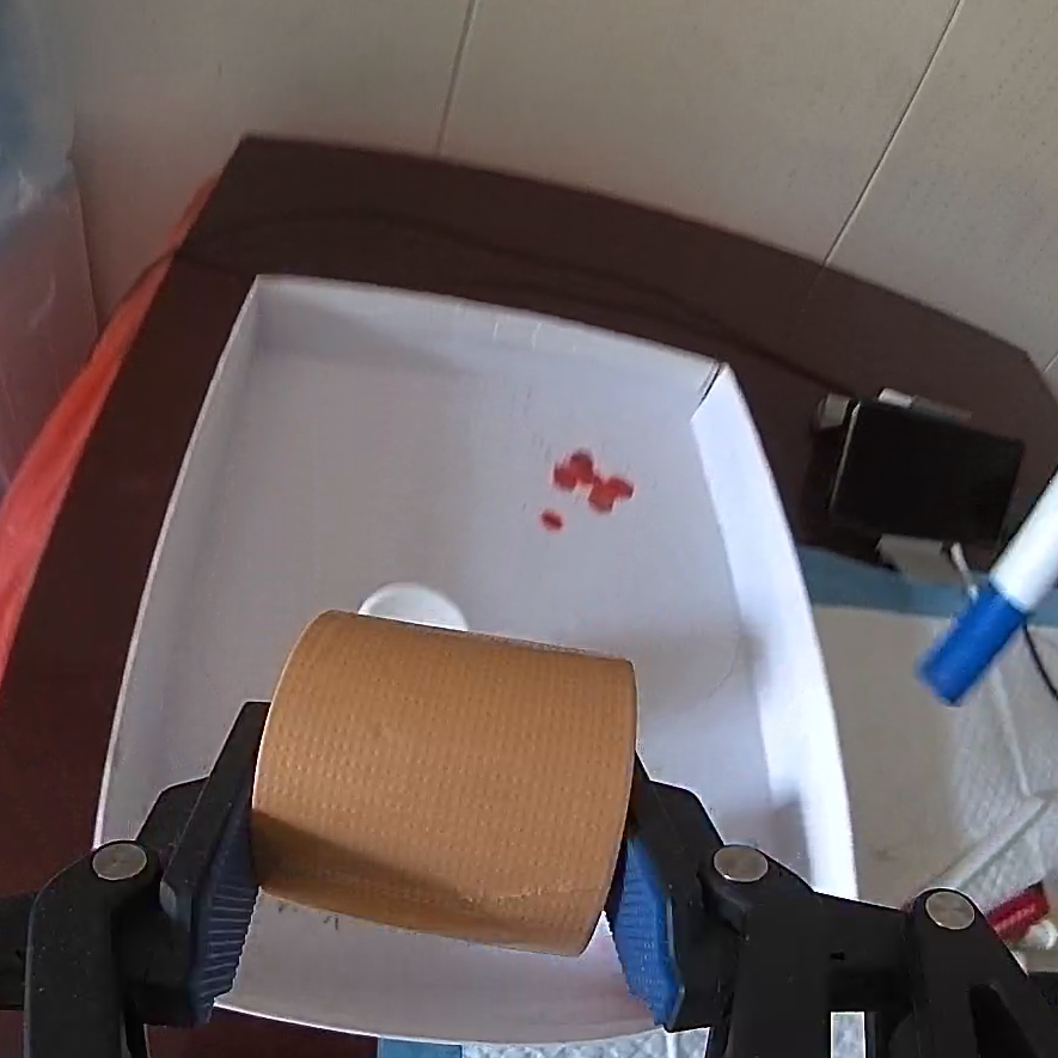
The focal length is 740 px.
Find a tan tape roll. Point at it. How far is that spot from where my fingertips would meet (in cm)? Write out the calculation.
Where the fingertips would meet: at (423, 742), depth: about 13.1 cm
Tan tape roll: at (436, 780), depth: about 9.2 cm
Ahead = object depth - fingertip depth = 9.2 - 13.1 = -3.9 cm
Right of the fingertips: about 0.2 cm
Down from the fingertips: about -0.5 cm
Straight-line distance = sqrt(ahead^2 + right^2 + down^2) = sqrt((-3.9)^2 + 0.2^2 + (-0.5)^2) = 3.9 cm
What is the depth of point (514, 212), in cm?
48.7
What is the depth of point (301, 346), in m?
0.354
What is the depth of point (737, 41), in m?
0.446
